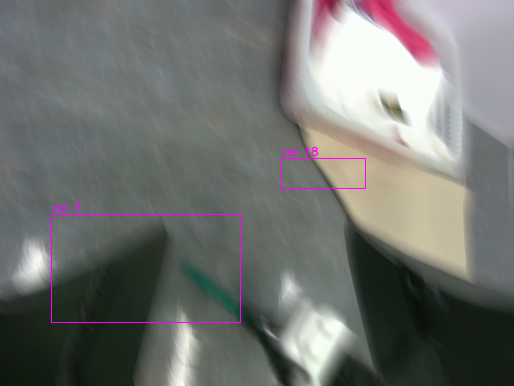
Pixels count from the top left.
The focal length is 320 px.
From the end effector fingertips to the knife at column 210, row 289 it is 258 millimetres.
